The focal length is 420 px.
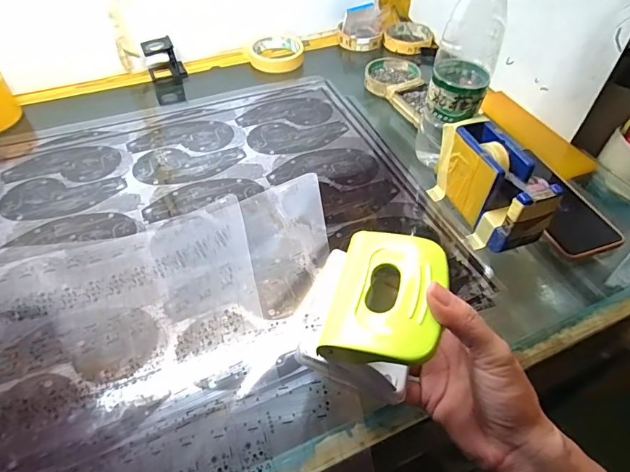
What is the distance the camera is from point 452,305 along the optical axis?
0.251m

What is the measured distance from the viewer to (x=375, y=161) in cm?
53.4

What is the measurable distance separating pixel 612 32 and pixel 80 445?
2.089 ft

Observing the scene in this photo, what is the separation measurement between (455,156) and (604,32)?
0.733ft

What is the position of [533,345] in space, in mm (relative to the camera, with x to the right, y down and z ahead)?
(194, 97, 375)

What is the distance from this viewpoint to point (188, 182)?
1.656ft

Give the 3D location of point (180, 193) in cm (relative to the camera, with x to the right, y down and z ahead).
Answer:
(-15.6, -4.9, 49.1)

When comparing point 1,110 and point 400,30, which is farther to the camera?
point 400,30

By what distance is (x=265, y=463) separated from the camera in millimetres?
248

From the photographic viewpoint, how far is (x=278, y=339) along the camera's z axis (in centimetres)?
29.0

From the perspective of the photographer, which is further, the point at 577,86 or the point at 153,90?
the point at 153,90

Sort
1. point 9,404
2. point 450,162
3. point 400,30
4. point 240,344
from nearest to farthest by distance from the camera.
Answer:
point 240,344 → point 9,404 → point 450,162 → point 400,30

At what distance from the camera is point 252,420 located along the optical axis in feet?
0.858

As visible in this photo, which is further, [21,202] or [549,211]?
[21,202]

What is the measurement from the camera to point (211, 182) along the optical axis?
0.505 m

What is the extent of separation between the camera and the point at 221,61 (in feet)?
2.326

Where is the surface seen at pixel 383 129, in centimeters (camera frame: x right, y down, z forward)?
(12.9, -20.1, 79.7)

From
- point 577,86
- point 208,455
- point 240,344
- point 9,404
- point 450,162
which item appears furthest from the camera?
point 577,86

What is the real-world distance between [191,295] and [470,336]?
0.226 meters

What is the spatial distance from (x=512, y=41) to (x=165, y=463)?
2.148 feet

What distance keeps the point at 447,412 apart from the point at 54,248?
1.319 ft

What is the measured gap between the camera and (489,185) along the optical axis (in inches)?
16.44

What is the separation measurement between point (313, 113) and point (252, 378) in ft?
1.399
